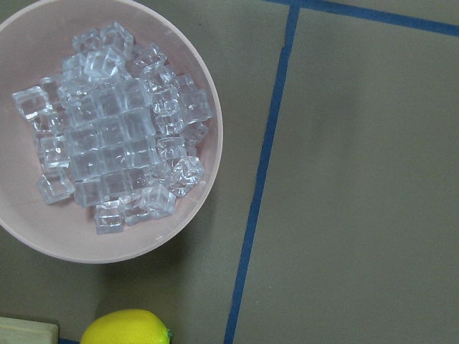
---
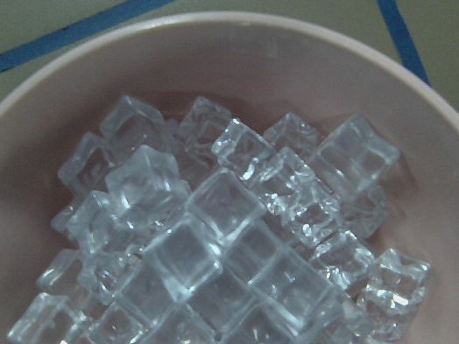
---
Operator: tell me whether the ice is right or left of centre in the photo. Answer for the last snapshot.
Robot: Right.
